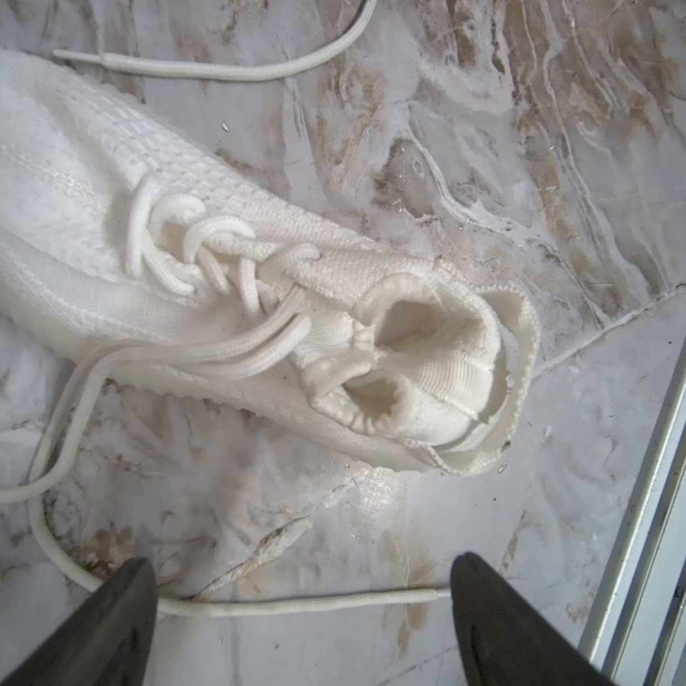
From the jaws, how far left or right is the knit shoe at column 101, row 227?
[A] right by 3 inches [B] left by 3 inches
[B] left by 3 inches
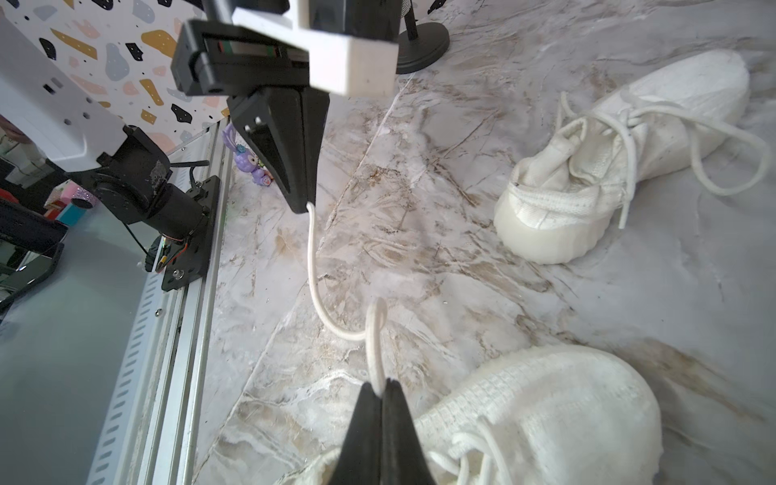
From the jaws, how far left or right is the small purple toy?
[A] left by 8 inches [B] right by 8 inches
[A] left by 8 inches
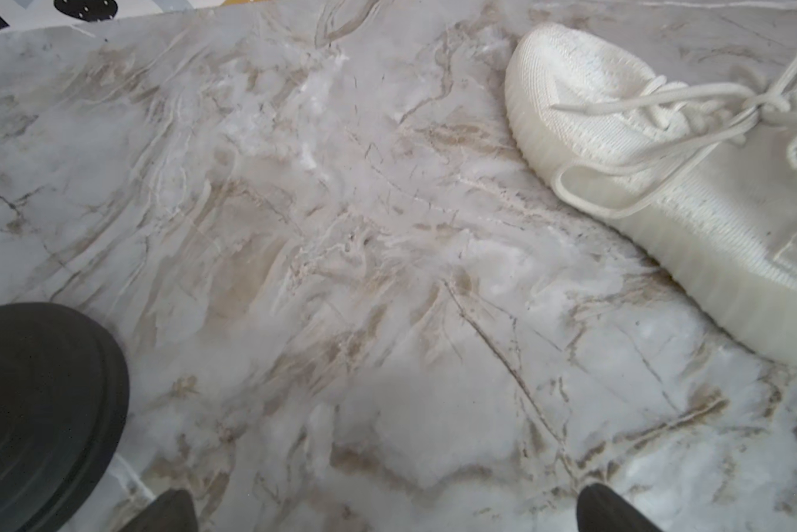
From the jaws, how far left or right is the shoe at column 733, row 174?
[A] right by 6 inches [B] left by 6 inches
[A] right by 6 inches
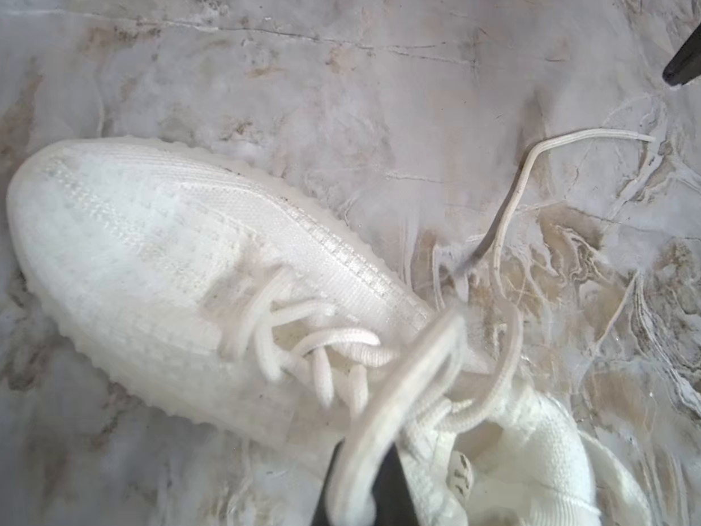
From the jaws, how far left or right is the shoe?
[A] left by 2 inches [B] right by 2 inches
[A] left by 2 inches
